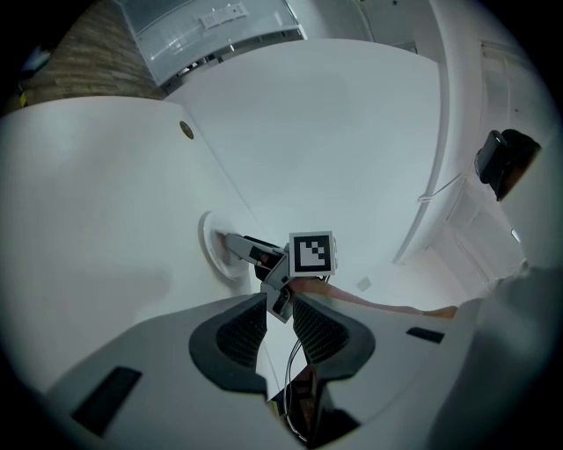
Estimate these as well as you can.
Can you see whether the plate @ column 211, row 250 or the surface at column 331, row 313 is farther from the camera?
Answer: The plate @ column 211, row 250.
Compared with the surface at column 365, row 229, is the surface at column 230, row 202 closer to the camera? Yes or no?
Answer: Yes.
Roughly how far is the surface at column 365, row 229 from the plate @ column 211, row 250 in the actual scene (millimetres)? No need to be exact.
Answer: 1065 mm.
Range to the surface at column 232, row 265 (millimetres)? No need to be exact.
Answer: 286 mm.
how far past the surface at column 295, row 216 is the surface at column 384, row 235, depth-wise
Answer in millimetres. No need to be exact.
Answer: 375 mm.
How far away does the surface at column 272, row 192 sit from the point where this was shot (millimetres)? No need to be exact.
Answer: 595 mm.
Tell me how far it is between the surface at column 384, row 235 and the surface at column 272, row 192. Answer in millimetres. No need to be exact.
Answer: 1176 mm.
